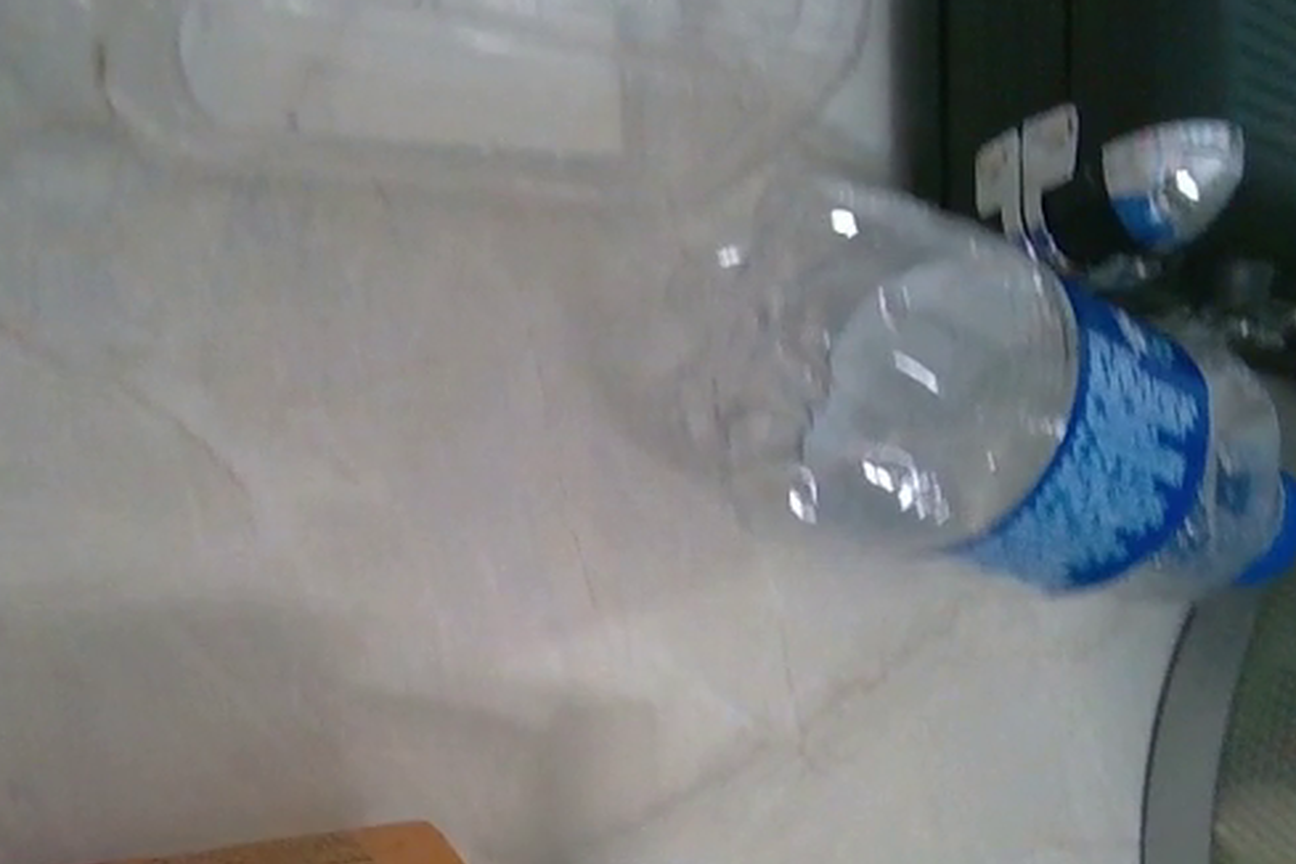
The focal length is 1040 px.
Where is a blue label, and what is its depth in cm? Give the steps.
Pixel: (1114, 499)
Opposite edges: (1052, 590), (1156, 331)
Size in pixels = sqrt((1156 - 1052)^2 + (590 - 331)^2) = 279 px
Real size ≈ 4.8 cm
Depth = focal length * real size / size in pixels = 1040 * 4.8 / 279 = 17.9 cm
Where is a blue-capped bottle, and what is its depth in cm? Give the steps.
Pixel: (923, 393)
Opposite edges: (970, 563), (1041, 267)
Size in pixels = sqrt((1041 - 970)^2 + (563 - 267)^2) = 304 px
Real size ≈ 5.0 cm
Depth = focal length * real size / size in pixels = 1040 * 5.0 / 304 = 17.1 cm
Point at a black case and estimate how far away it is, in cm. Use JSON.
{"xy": [1273, 35], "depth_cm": 17.9}
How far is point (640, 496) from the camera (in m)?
0.193
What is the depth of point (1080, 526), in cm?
17.4
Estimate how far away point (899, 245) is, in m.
0.159
